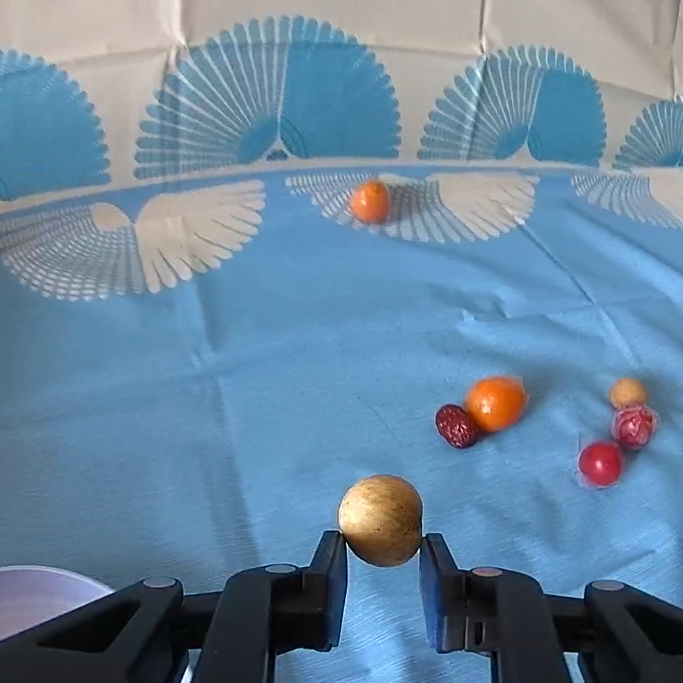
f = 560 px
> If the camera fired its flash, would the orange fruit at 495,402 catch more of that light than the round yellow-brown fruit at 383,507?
no
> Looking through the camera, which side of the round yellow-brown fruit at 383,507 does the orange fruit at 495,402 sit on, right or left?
right
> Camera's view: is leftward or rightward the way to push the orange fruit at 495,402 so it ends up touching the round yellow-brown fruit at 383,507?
leftward
